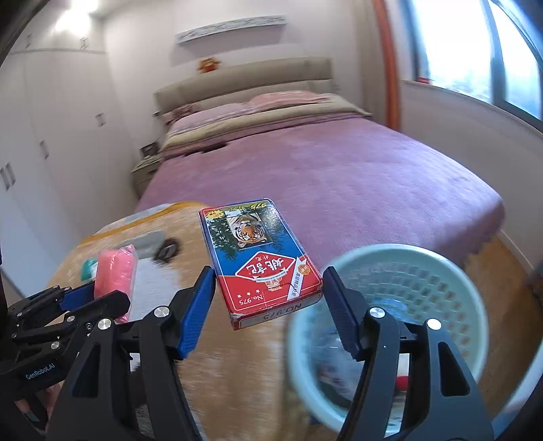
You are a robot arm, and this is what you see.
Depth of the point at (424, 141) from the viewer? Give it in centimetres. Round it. Approximately 149 cm.
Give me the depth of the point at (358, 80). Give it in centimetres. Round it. Approximately 198 cm.
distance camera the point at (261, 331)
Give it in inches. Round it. Approximately 8 in.
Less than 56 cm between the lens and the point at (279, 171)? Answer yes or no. No.
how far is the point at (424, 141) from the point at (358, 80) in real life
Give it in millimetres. Approximately 1147 mm.
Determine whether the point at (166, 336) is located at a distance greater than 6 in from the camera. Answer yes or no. No.
